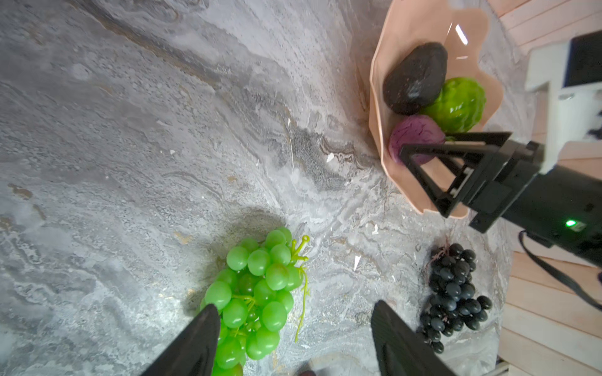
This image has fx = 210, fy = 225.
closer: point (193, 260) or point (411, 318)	point (193, 260)
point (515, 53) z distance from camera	0.471 meters
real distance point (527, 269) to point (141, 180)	0.874 meters
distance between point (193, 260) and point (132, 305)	0.051 meters
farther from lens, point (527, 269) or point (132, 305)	point (527, 269)
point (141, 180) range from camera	0.163 meters
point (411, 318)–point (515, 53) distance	0.584 meters
